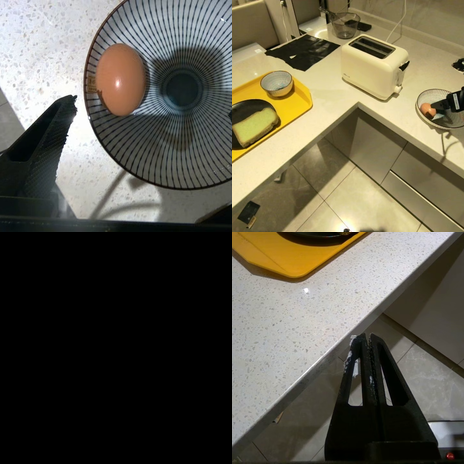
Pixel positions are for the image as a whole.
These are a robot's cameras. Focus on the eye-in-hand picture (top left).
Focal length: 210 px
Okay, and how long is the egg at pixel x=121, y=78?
close to 5.4 cm
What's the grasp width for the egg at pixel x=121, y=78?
I'd put it at 3.8 cm.
